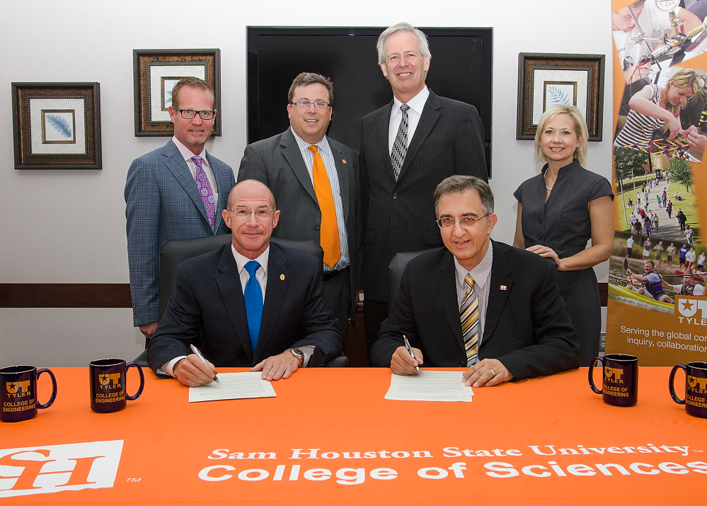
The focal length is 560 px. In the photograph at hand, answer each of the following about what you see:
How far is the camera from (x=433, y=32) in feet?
11.4

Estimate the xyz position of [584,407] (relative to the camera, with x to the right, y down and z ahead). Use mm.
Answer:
(559, 372, 1346)

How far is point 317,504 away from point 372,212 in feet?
6.34

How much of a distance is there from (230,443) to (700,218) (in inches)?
108

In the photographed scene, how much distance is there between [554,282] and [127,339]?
2.94 meters

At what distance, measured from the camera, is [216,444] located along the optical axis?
1.13 metres

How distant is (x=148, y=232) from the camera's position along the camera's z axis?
246 cm

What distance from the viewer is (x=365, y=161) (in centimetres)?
280

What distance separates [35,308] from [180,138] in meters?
1.98

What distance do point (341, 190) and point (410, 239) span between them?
17.3 inches

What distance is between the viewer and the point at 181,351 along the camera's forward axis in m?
1.70

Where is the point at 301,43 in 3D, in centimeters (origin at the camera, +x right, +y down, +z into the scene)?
(-33, -131, 349)

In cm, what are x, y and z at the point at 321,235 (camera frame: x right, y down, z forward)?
(-15, -8, 270)

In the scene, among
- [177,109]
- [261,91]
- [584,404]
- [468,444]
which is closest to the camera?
[468,444]

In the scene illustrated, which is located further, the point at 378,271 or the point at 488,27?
the point at 488,27

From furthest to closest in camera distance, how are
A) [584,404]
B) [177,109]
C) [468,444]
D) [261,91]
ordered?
1. [261,91]
2. [177,109]
3. [584,404]
4. [468,444]

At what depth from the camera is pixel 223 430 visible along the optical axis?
3.96ft

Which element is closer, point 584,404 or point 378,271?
point 584,404

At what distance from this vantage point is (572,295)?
8.25ft

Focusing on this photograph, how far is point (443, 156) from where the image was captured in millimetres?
2621

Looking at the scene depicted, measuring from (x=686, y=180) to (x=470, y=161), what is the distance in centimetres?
121

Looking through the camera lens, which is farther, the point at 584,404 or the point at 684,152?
the point at 684,152

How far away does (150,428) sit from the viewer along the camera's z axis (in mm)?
1222
